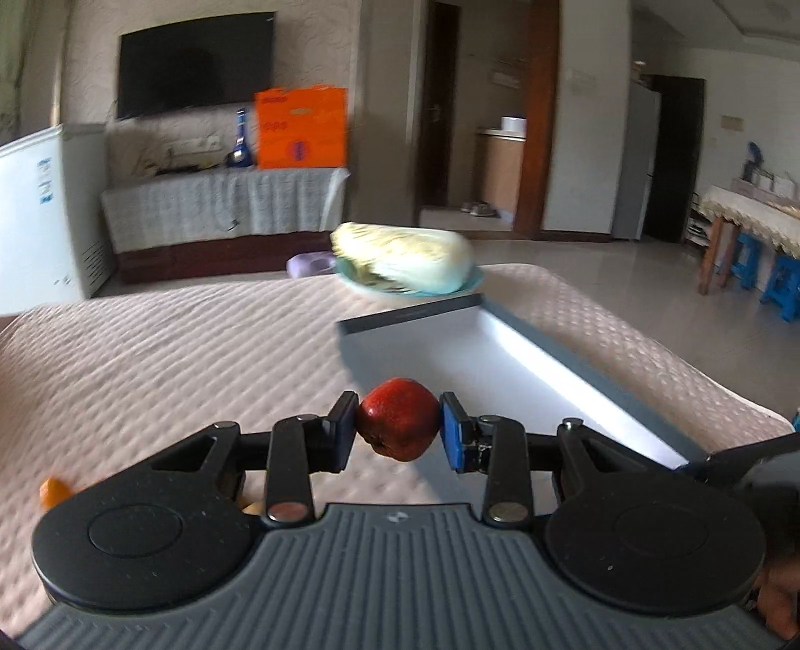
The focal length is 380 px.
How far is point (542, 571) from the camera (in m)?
0.045
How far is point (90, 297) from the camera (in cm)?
136.0
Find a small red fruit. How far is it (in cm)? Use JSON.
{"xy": [398, 416], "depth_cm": 13.4}
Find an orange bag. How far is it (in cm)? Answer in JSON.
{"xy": [304, 123], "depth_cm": 149.6}
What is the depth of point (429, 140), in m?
3.285
